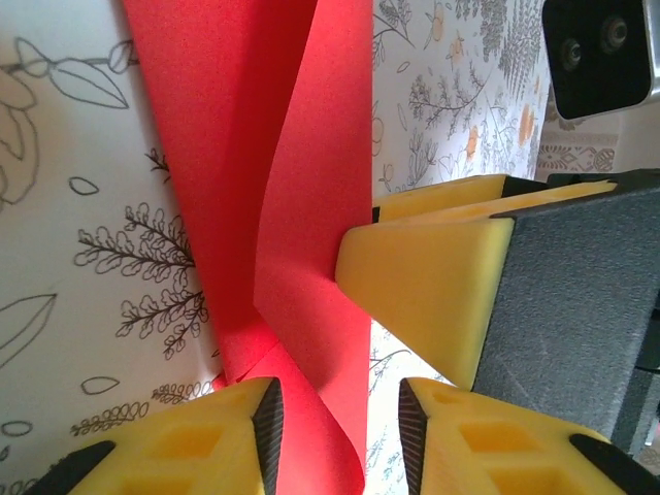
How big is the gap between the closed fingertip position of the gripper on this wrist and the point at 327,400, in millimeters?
18

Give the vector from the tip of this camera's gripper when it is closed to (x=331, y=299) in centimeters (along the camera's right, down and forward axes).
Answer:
(-0.2, -2.1, 1.1)

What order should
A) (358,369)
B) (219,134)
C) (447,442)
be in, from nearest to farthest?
(447,442)
(219,134)
(358,369)

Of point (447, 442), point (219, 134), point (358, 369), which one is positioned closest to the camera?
point (447, 442)

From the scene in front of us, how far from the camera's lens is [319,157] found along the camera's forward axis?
0.094 m

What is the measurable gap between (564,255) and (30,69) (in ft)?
0.303

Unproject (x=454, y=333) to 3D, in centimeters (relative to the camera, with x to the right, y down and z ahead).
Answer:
(2.3, 1.6, 7.7)

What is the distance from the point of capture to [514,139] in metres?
0.358

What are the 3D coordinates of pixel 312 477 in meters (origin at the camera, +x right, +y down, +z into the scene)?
(-0.007, 0.075, 0.129)

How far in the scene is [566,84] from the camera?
14.0cm

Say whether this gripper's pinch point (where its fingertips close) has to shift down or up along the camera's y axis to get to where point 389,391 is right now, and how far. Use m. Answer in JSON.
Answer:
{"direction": "down", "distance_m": 0.041}

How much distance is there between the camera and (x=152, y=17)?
2.70 inches

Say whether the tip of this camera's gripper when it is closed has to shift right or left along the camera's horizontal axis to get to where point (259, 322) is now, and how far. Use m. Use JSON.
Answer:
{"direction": "left", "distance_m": 0.020}

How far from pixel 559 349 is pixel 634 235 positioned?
26 millimetres

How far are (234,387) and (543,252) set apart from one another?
2.61 inches

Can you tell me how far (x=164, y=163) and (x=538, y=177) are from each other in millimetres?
598

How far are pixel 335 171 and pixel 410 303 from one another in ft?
0.121

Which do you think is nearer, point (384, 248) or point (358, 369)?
point (384, 248)

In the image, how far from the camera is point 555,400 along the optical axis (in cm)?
8.2

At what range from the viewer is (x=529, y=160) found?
1.489 ft

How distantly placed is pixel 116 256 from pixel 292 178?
1.52 inches

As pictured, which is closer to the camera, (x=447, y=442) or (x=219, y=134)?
(x=447, y=442)

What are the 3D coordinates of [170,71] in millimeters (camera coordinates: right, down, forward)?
(-30, -32, 73)

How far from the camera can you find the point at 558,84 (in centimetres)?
14.4

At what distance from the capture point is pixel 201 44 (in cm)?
7.6

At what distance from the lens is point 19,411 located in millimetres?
64
